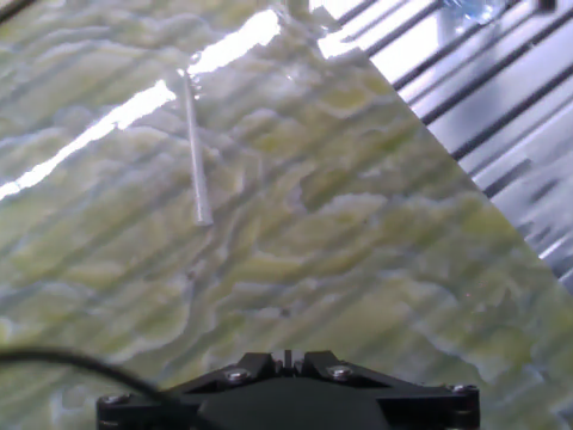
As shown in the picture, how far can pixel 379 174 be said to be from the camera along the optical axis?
0.451m

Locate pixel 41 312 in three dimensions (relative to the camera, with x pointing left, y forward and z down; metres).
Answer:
(0.200, 0.448, 0.079)

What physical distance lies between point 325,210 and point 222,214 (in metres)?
0.087

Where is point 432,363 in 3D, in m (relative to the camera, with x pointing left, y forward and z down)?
(-0.109, 0.400, 0.110)

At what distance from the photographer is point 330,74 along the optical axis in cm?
48.6

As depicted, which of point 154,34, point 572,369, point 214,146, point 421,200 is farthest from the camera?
point 154,34

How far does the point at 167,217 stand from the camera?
1.514 feet

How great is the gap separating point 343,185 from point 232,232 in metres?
0.101

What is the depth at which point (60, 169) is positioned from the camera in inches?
19.18

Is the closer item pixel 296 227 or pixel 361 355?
pixel 361 355

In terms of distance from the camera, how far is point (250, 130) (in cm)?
47.7

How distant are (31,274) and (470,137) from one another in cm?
38.7

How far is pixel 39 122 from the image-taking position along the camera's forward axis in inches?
19.87

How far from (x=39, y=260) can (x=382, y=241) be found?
288 millimetres

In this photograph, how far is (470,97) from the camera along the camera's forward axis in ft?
1.521

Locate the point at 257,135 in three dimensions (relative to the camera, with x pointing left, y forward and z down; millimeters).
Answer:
(26, 475, -70)

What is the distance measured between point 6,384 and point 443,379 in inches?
13.31

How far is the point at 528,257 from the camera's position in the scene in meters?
0.416

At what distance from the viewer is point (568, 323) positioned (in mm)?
398

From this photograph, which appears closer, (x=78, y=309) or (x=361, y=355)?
(x=361, y=355)

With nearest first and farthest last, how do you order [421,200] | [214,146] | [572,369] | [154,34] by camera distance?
1. [572,369]
2. [421,200]
3. [214,146]
4. [154,34]

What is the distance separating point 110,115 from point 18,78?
0.105m
